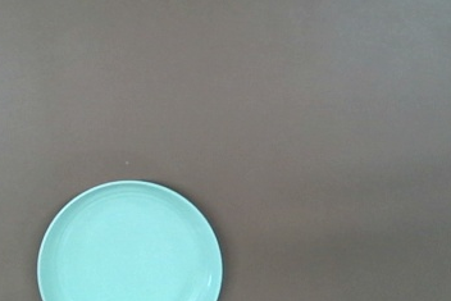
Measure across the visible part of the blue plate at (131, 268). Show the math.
Real span ≈ 19.9 cm
Edges: (37, 270), (222, 270)
Span in the image = 222 - 37 = 185 px
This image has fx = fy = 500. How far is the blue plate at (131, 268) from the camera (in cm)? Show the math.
Depth = focal length · real span / span in the image = 500 · 19.9 / 185 = 53.8 cm
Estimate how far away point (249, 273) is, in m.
0.560
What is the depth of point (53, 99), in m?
0.543
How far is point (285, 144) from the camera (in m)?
0.551
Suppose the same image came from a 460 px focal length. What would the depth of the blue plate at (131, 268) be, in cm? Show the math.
Depth = focal length · real span / span in the image = 460 · 19.9 / 185 = 49.5 cm
